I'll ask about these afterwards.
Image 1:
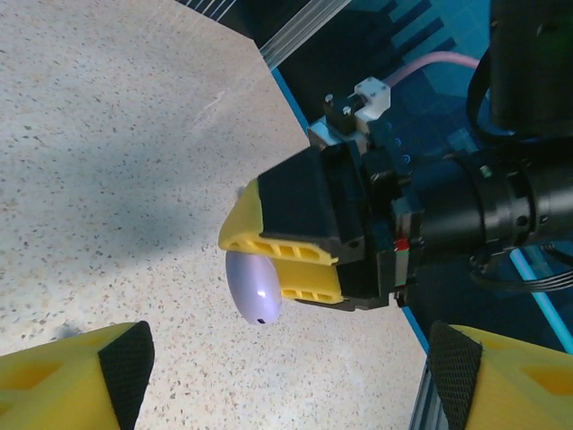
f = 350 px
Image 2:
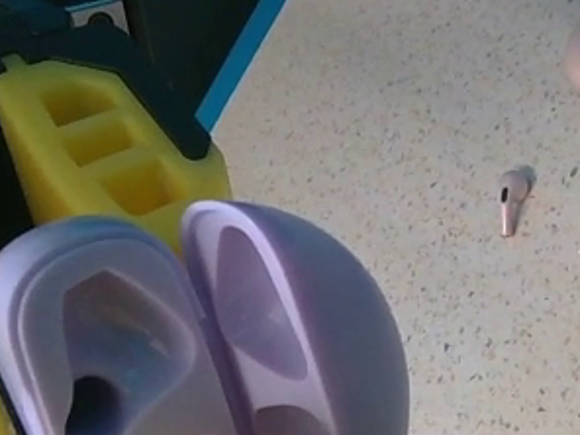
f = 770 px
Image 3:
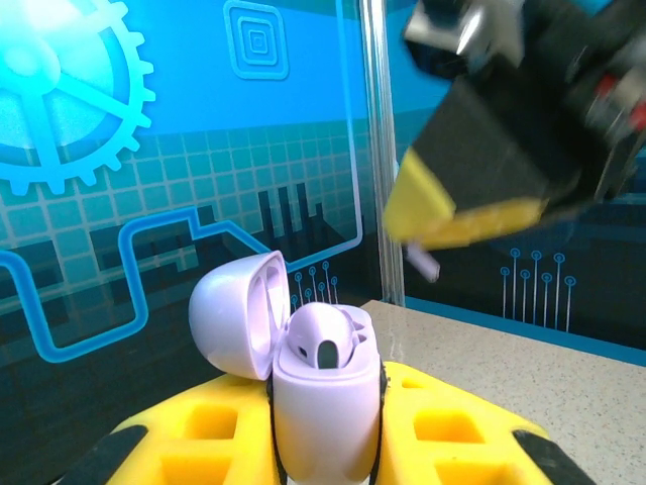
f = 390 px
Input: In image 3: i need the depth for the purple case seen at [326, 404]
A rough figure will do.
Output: It's roughly 70 mm from the lens.
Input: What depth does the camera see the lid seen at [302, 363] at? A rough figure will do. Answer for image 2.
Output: Depth: 86 mm.
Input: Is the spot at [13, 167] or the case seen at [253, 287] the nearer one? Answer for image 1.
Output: The case seen at [253, 287], I think.
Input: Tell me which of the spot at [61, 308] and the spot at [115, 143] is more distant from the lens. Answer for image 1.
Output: The spot at [115, 143], it's more distant.
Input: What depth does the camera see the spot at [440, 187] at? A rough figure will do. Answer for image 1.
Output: Close to 172 mm.
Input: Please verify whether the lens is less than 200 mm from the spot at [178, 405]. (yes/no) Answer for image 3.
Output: Yes
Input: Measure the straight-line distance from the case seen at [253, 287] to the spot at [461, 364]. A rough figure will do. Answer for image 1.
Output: roughly 115 mm
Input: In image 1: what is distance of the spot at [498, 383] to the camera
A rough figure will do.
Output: 66 mm.
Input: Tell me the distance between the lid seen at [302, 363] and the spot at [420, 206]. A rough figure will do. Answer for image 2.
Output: My estimate is 350 mm.
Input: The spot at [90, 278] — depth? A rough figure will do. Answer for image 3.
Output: Looks like 496 mm.
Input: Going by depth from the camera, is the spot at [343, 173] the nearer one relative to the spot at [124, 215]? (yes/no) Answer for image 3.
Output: No
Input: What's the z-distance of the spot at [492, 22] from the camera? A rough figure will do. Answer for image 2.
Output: Close to 435 mm.
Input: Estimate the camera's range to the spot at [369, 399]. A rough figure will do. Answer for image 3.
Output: I'd say 72 mm.
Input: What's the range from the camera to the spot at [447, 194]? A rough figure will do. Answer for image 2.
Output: Depth: 412 mm.
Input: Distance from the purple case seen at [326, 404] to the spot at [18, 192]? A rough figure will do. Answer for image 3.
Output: Somewhere around 510 mm.
